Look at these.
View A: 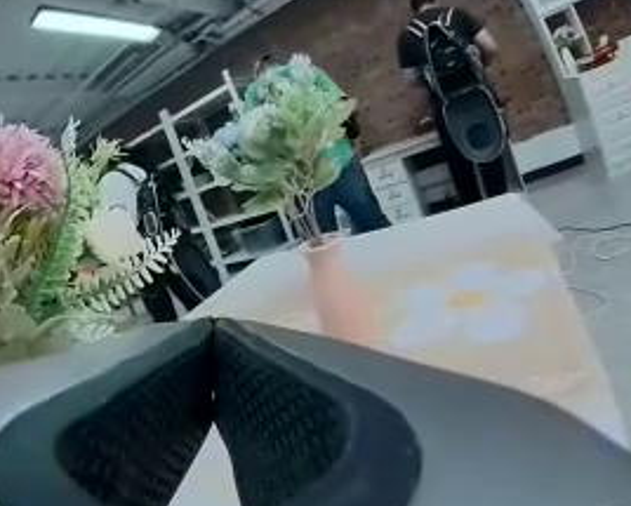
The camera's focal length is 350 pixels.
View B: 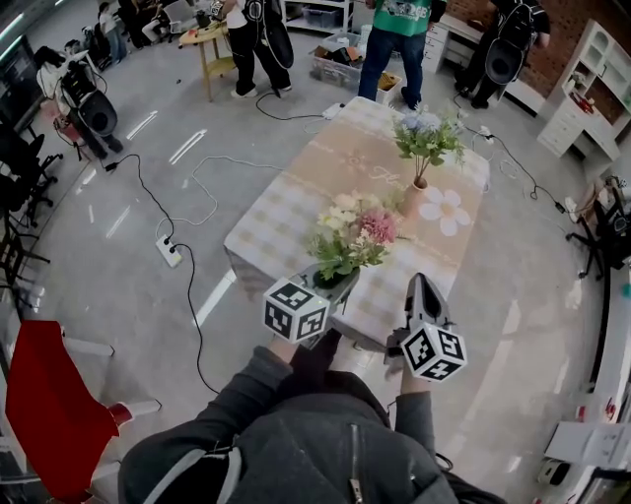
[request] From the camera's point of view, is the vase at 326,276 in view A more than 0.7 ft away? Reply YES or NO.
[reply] YES
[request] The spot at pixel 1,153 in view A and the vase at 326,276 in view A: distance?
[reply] Approximately 1.0 ft.
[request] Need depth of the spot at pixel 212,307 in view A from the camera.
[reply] Roughly 2.4 ft from the viewpoint.
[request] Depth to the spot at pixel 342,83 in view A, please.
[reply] Approximately 11.0 ft.
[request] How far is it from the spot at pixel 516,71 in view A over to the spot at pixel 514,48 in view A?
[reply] Best guess: 0.7 ft.
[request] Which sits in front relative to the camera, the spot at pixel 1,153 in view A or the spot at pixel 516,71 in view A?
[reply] Looks like the spot at pixel 1,153 in view A.
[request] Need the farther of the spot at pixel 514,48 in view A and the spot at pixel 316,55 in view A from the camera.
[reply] Farther: the spot at pixel 316,55 in view A
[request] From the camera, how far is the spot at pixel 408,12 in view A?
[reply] It's about 9.4 ft away.
